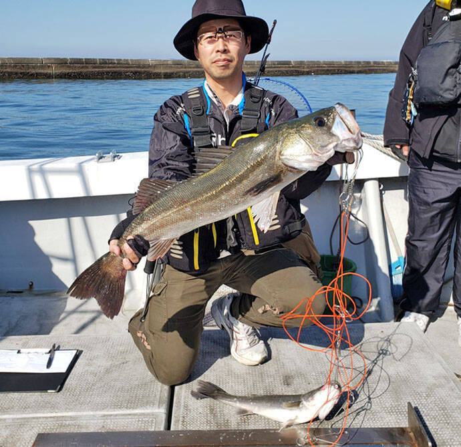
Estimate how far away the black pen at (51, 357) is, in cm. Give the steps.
Edges: (55, 343), (46, 368)
True size across the line of sight ≈ 19.2 cm
Size in the image = √((55 − 46)² + (368 − 343)²) = 27 px
Focal length ≈ 470 px
Distance from the camera = focal length × true size / size in the image = 470 × 19.2 / 27 = 334.2 cm
